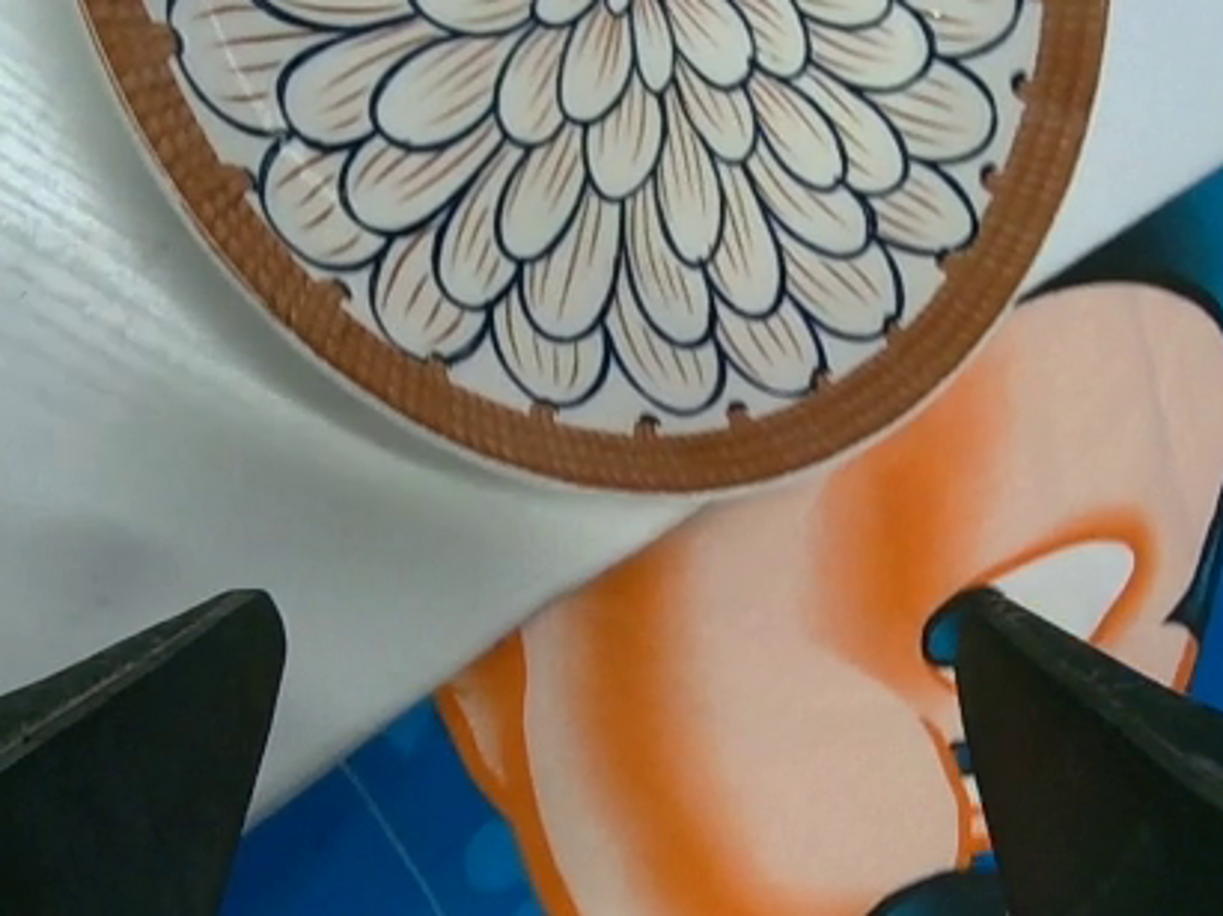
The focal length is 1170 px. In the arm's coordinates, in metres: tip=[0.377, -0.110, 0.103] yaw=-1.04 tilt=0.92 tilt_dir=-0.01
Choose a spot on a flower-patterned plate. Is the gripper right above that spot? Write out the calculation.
Flower-patterned plate: pixel (623, 99)
Going straight down, the gripper lands at: (385, 529)
Offset right in the image ≈ 0.049 m
Offset up in the image ≈ 0.081 m
Image right, in the arm's axes = (cos(yaw), sin(yaw)) = (cos(-1.04), sin(-1.04)) = (0.506, -0.862)
Image up, in the arm's axes = (-sin(yaw), cos(yaw)) = (0.862, 0.506)
Move = offset right × image right + offset up × image up = 0.049 × (0.506, -0.862) + 0.081 × (0.862, 0.506) = (0.095, -0.001) m
Target = tip + move = (0.377, -0.110) + (0.095, -0.001) = (0.472, -0.111) m
Distance to move = √(0.095² + (-0.001)²) = 0.095 m
Lined up (within 0.02 m)? 0.095 ≥ 0.02, so no
